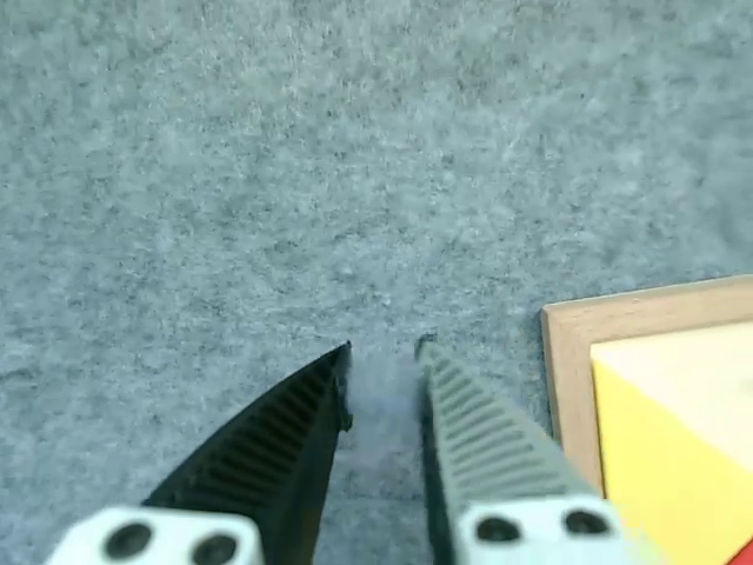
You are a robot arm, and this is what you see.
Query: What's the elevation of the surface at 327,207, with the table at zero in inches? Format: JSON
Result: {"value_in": 0.0}
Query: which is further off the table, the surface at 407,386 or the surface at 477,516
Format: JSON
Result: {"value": "surface at 477,516"}
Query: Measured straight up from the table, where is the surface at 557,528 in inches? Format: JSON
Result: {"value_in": 3.3}
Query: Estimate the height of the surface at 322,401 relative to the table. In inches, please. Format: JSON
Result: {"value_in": 1.7}
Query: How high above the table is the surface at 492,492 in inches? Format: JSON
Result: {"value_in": 2.9}
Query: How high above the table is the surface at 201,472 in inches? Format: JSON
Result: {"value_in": 2.8}
